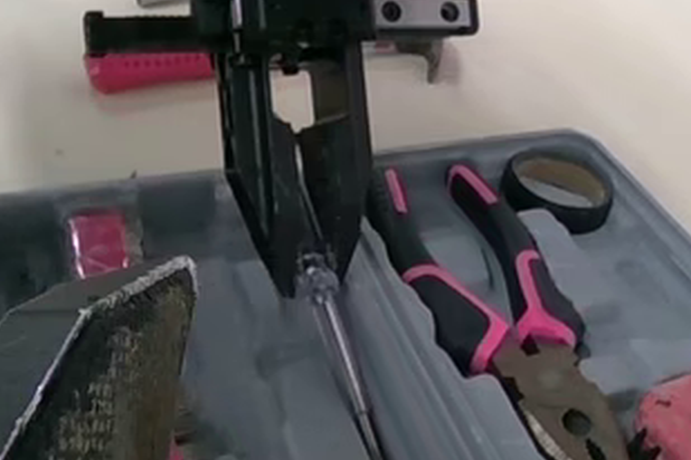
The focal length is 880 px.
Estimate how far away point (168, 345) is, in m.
0.093
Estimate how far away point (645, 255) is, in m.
0.318
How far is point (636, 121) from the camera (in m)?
0.415
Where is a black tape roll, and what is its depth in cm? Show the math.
Location: (582, 199)
Edge pixels: (506, 165), (609, 208)
Size in the image = √((609 - 506)² + (208 - 165)²) = 112 px
Actual size ≈ 4.3 cm
Depth = focal length × actual size / size in the image = 880 × 4.3 / 112 = 33.8 cm
